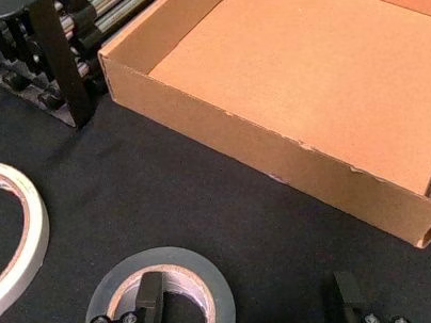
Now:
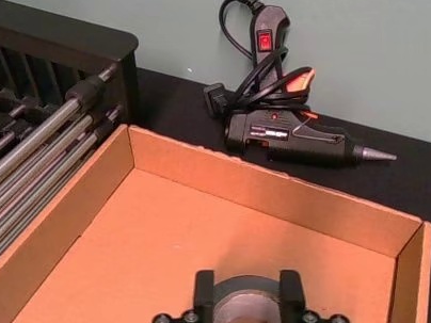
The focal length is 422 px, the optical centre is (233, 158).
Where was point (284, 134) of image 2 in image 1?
out of view
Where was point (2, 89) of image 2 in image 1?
out of view
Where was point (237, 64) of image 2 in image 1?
out of view
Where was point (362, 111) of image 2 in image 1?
out of view
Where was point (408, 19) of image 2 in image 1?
out of view
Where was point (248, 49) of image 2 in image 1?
out of view
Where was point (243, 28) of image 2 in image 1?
out of view
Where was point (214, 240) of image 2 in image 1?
[330, 10]
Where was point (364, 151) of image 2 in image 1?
out of view
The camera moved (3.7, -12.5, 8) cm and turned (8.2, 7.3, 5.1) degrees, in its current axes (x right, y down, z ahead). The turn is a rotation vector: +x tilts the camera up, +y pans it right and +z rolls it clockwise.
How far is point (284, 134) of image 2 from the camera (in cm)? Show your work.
Match in image 1: out of view, so can't triangulate
Estimated depth ≈ 30.7 cm
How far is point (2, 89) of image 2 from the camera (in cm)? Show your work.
Match in image 1: out of view, so can't triangulate
Estimated depth ≈ 34.1 cm
